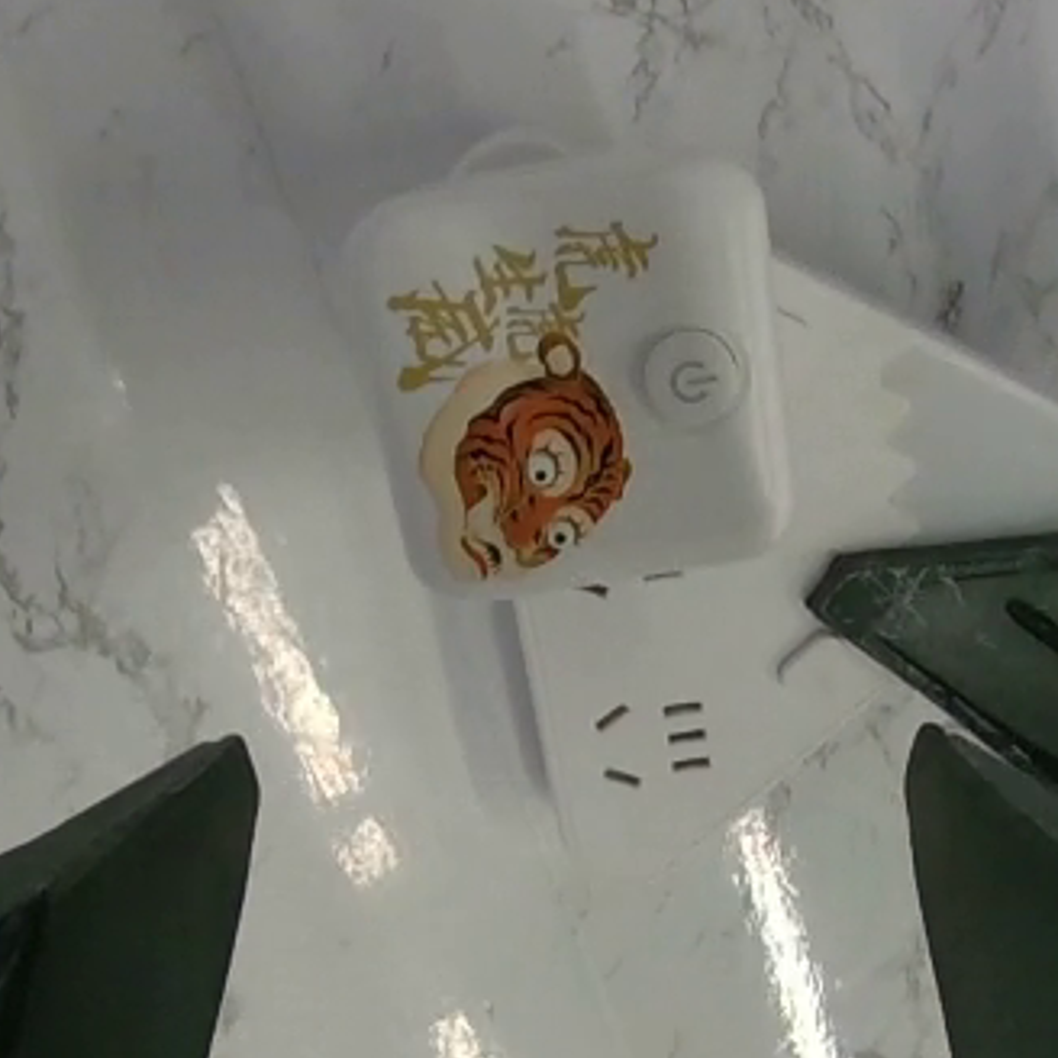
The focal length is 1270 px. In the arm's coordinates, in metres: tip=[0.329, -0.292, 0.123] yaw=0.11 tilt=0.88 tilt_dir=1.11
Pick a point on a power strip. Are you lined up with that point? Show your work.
Power strip: pixel (688, 688)
Where the gripper would land, going straight down: (263, 619)
Gap right in the image ≈ 0.071 m
Gap up in the image ≈ -0.015 m
Image right, in the arm's axes = (cos(yaw), sin(yaw)) = (cos(0.11), sin(0.11)) = (0.994, 0.110)
Image up, in the arm's axes = (-sin(yaw), cos(yaw)) = (-0.110, 0.994)
Move = gap right · image right + gap up · image up = 0.071 · (0.994, 0.110) + (-0.015) · (-0.110, 0.994) = (0.072, -0.007) m
New position = tip + move = (0.329, -0.292) + (0.072, -0.007) = (0.401, -0.299) m
Distance to move = √(0.072² + (-0.007)²) = 0.072 m
Lined up (within 0.02 m)? 0.072 ≥ 0.02, so no
